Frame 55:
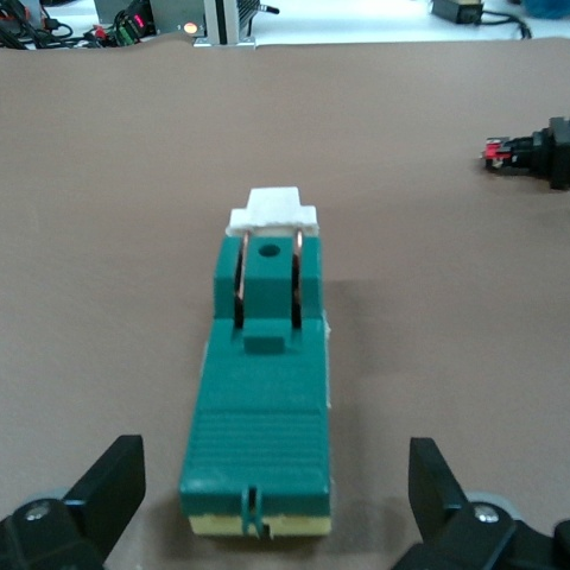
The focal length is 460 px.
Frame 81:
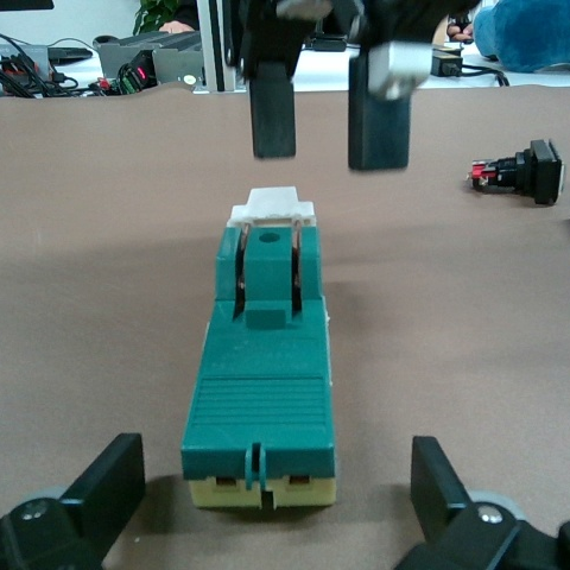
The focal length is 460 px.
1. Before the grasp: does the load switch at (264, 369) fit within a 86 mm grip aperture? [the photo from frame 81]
yes
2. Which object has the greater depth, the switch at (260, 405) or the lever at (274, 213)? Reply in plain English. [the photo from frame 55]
The lever, it's more distant.
